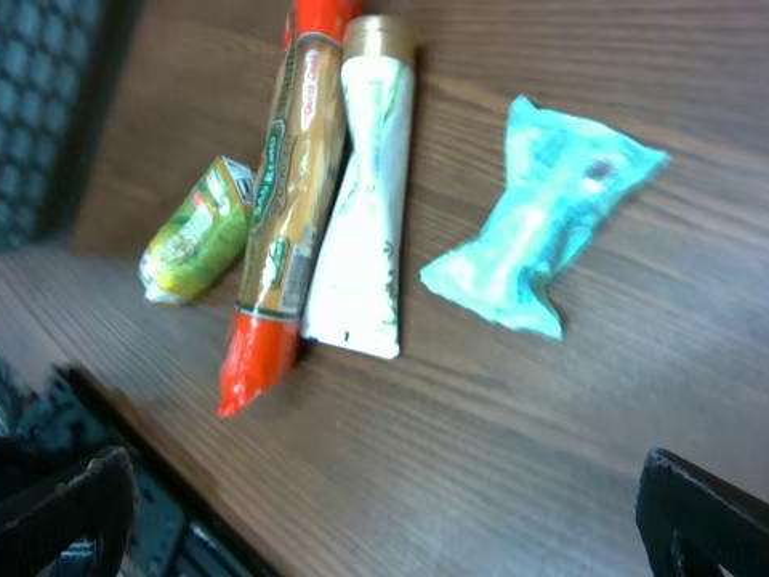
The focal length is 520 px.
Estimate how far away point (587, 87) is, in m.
0.30
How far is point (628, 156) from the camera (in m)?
0.27
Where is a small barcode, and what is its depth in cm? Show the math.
Pixel: (297, 281)
Opposite edges: (289, 311), (305, 249)
Apparent span = sqrt((305 - 289)^2 + (311 - 249)^2) = 64 px
True span: about 4.1 cm
Distance from the camera = focal length * true span / apparent span = 520 * 4.1 / 64 = 33.3 cm
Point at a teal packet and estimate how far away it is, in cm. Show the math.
Pixel: (577, 165)
Opposite edges: (487, 319), (594, 122)
Apparent span = sqrt((594 - 487)^2 + (319 - 122)^2) = 224 px
True span: about 12.1 cm
Distance from the camera = focal length * true span / apparent span = 520 * 12.1 / 224 = 28.1 cm
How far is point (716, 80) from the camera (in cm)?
26.3
